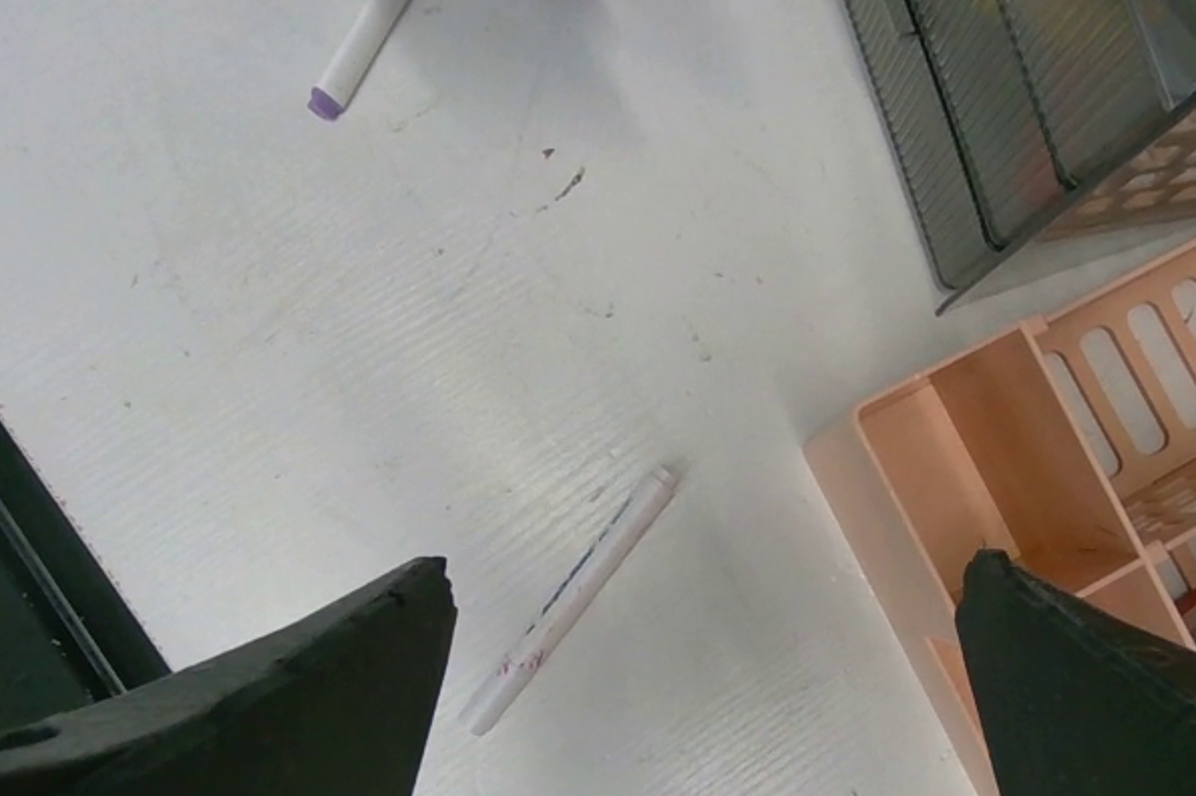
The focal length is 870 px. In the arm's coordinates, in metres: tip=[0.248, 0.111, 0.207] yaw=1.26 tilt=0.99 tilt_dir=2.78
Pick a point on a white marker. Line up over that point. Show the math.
White marker: at (656, 487)
Going straight down, the gripper lands at: (675, 574)
Gap right in the picture ~ -0.007 m
Gap up in the picture ~ 0.034 m
Picture right, in the arm's axes = (cos(yaw), sin(yaw)) = (cos(1.26), sin(1.26)) = (0.306, 0.952)
Picture up, in the arm's axes = (-sin(yaw), cos(yaw)) = (-0.952, 0.306)
Move = gap right * picture right + gap up * picture up = -0.007 * (0.306, 0.952) + 0.034 * (-0.952, 0.306) = (-0.035, 0.004) m
Target = tip + move = (0.248, 0.111) + (-0.035, 0.004) = (0.213, 0.115) m
Distance to move = sqrt((-0.035)**2 + 0.004**2) = 0.035 m
Lined up to begin with (within 0.02 m)? 0.035 >= 0.02, so no
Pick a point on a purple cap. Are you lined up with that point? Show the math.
Purple cap: at (324, 105)
Going straight down, the gripper lands at: (675, 574)
Gap right in the picture ~ -0.140 m
Gap up in the picture ~ 0.186 m
Picture right, in the arm's axes = (cos(yaw), sin(yaw)) = (cos(1.26), sin(1.26)) = (0.306, 0.952)
Picture up, in the arm's axes = (-sin(yaw), cos(yaw)) = (-0.952, 0.306)
Move = gap right * picture right + gap up * picture up = -0.140 * (0.306, 0.952) + 0.186 * (-0.952, 0.306) = (-0.220, -0.076) m
Target = tip + move = (0.248, 0.111) + (-0.220, -0.076) = (0.028, 0.035) m
Distance to move = sqrt((-0.220)**2 + (-0.076)**2) = 0.233 m
Lined up (within 0.02 m)? 0.233 >= 0.02, so no
